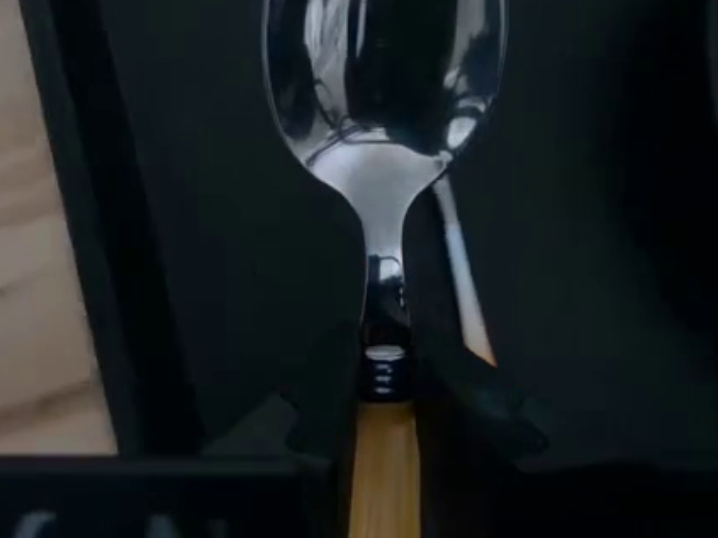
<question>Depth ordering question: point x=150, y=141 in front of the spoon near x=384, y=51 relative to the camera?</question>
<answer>no</answer>
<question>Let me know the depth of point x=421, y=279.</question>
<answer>0.19 m</answer>
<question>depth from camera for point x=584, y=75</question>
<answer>0.21 m</answer>
